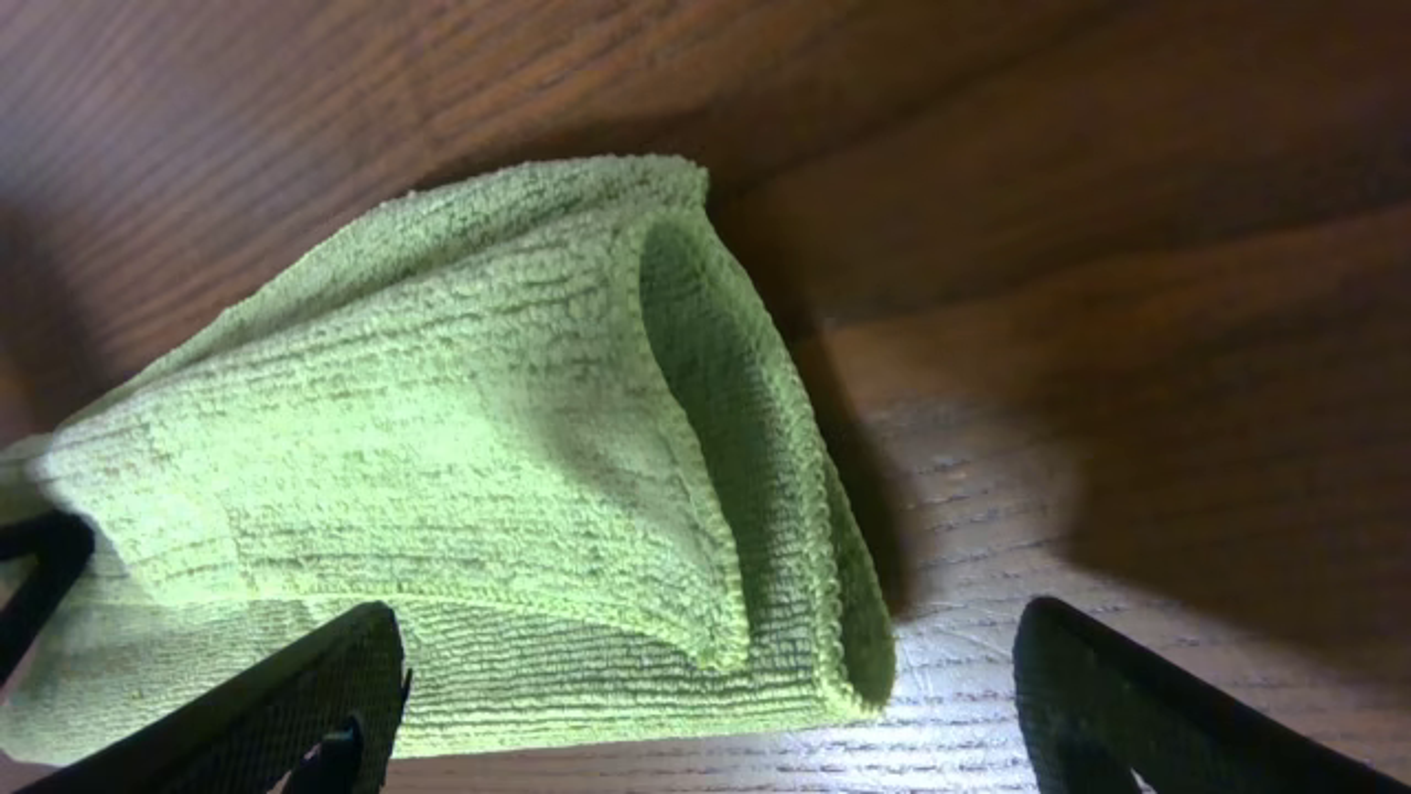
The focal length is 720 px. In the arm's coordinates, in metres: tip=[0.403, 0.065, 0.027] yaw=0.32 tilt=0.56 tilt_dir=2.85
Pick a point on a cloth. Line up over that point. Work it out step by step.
Cloth: pixel (508, 384)
Going straight down, the gripper lands at: (796, 567)
Error right in the image ≈ -0.035 m
Error up in the image ≈ 0.034 m
Image right, in the arm's axes = (cos(yaw), sin(yaw)) = (cos(0.32), sin(0.32)) = (0.949, 0.315)
Image up, in the arm's axes = (-sin(yaw), cos(yaw)) = (-0.315, 0.949)
Move = error right · image right + error up · image up = -0.035 · (0.949, 0.315) + 0.034 · (-0.315, 0.949) = (-0.044, 0.021) m
Target = tip + move = (0.403, 0.065) + (-0.044, 0.021) = (0.359, 0.086) m
Length of the move = √((-0.044)² + 0.021²) = 0.049 m
Lined up already (within 0.02 m)? 0.049 ≥ 0.02, so no
